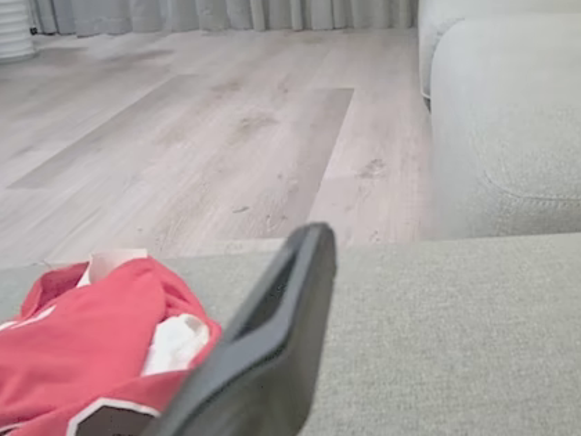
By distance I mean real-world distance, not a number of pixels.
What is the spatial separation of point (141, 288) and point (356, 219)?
1.042 meters

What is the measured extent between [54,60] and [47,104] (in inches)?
32.84

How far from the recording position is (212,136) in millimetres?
2000

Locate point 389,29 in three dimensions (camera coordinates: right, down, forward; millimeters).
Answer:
(517, -1002, 3555)

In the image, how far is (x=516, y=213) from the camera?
1.992 ft

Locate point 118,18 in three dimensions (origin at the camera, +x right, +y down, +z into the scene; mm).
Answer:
(-877, -1052, 3832)

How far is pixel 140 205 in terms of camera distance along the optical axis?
157.7cm

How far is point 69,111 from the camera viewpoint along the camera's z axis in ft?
7.794

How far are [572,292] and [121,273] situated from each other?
0.242m

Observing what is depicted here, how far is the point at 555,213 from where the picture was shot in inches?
23.23

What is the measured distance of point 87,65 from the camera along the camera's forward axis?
3.060 meters

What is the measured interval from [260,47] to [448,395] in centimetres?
308.5

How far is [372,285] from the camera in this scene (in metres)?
0.391

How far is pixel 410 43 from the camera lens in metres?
3.144

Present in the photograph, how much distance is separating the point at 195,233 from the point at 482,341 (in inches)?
44.15

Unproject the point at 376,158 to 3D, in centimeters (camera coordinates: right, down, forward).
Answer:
(21.8, -15.0, 171.5)

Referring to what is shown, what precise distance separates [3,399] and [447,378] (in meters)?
0.172

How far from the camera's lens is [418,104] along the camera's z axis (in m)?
2.152
